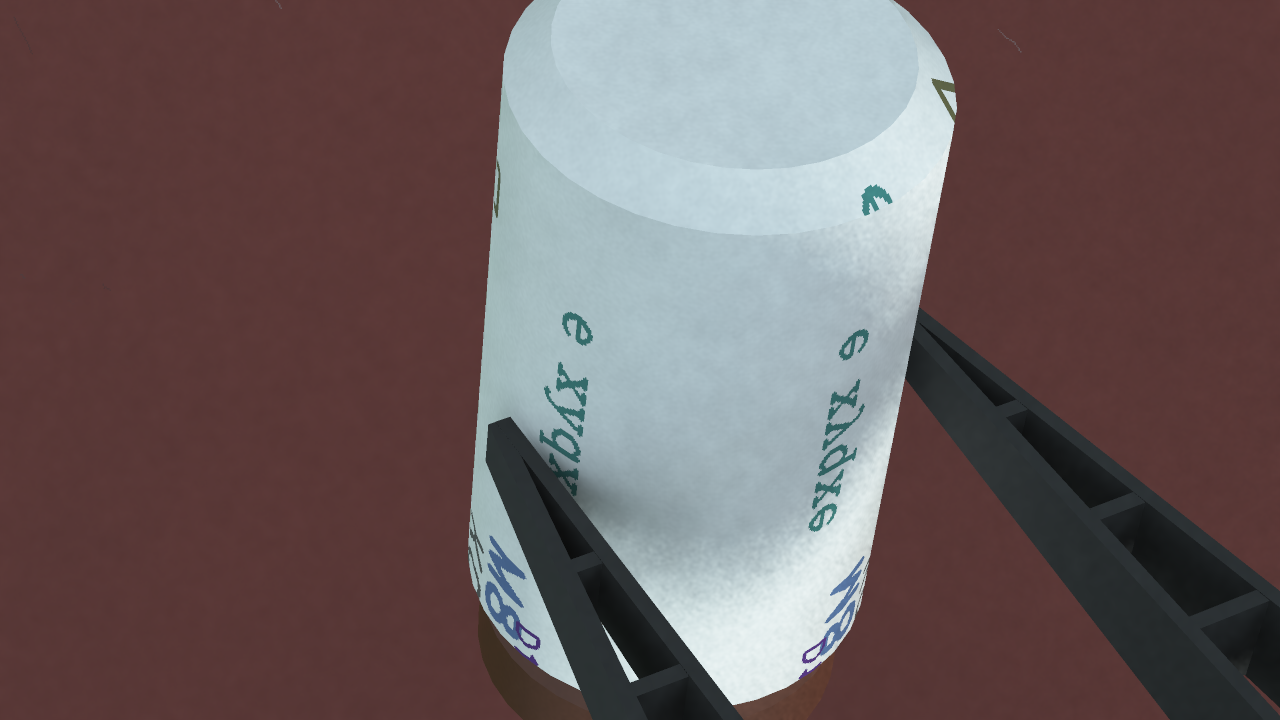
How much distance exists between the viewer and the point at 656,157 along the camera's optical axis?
17.41 inches

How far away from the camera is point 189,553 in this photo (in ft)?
2.58

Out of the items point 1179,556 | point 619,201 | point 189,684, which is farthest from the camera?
point 189,684

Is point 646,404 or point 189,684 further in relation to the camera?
point 189,684

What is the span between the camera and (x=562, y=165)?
44.7 cm

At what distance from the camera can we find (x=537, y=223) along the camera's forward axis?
45.7 cm

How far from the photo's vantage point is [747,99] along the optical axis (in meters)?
0.45

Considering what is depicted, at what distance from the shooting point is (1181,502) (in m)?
0.79

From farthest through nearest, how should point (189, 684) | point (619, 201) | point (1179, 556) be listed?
point (189, 684), point (1179, 556), point (619, 201)

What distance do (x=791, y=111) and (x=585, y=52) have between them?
0.03m

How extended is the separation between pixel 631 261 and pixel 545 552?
4.5 centimetres

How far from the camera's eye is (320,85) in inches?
31.72

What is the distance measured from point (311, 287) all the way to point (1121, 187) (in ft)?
0.62

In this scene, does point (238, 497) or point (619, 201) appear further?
point (238, 497)

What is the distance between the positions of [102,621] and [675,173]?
0.37m

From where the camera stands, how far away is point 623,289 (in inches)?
17.79

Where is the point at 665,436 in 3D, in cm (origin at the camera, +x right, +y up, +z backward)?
(0.3, -1.0, -46.8)

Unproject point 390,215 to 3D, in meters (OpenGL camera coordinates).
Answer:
(-0.058, 0.034, -0.800)

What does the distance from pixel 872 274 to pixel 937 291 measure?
342 millimetres

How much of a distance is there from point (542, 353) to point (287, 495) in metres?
0.33

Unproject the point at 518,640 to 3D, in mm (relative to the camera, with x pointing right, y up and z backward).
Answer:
(-18, -42, -512)

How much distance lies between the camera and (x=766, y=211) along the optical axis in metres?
0.44

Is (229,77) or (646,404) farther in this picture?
(229,77)
